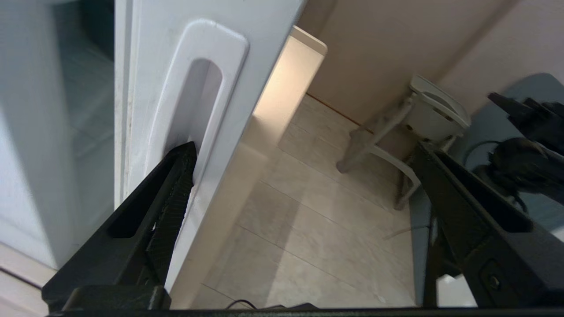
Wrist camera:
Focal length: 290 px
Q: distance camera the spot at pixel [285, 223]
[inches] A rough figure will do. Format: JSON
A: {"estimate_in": 61}
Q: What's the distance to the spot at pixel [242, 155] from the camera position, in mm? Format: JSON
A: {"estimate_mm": 496}
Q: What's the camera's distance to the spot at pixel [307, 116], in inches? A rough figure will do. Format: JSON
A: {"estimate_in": 90}
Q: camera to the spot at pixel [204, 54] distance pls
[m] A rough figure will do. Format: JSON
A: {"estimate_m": 0.10}
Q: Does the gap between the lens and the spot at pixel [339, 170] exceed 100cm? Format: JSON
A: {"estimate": true}
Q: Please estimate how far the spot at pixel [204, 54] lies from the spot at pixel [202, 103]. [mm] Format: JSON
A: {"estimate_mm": 22}
